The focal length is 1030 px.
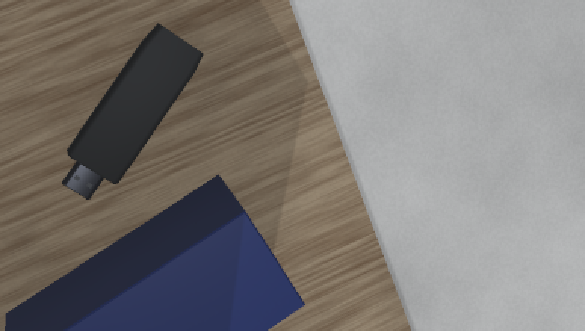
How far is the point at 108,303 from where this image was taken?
23.5 cm

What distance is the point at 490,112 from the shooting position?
0.29m

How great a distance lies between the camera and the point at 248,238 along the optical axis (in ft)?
0.79

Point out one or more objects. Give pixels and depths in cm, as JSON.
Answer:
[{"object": "block", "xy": [147, 318], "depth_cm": 23.8}, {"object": "plug", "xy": [130, 111], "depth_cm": 25.6}]

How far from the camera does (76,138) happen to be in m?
0.26
